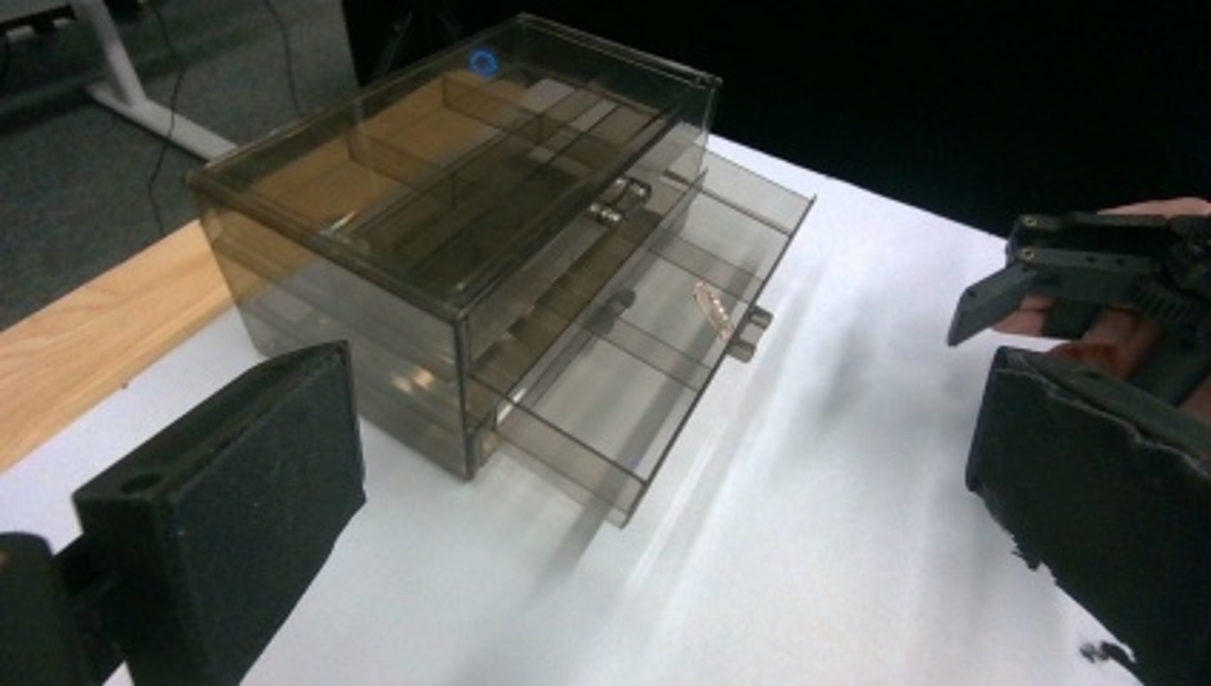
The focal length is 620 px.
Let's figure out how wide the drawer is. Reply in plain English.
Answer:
Looks like 9.2 inches.
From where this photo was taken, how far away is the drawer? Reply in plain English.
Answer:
It's about 10.6 inches away.
